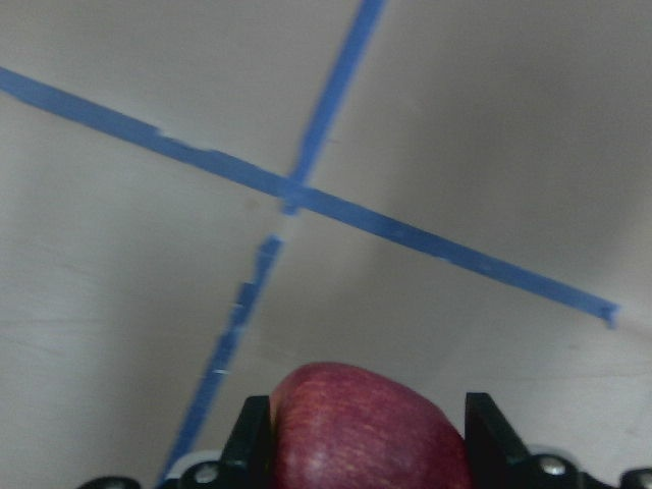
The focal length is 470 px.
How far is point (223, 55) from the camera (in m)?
0.198
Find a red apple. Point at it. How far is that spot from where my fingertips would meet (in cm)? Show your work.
Where the fingertips would meet: at (365, 415), depth ≈ 16.0 cm
Red apple: at (351, 428), depth ≈ 13.7 cm
Forward = object depth - fingertip depth = 13.7 - 16.0 = -2.3 cm
Right of the fingertips ≈ -0.6 cm
Down from the fingertips ≈ -0.5 cm
Total distance = sqrt(forward^2 + right^2 + down^2) = sqrt((-2.3)^2 + (-0.6)^2 + (-0.5)^2) = 2.4 cm
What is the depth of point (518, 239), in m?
0.237
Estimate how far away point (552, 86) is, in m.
0.223
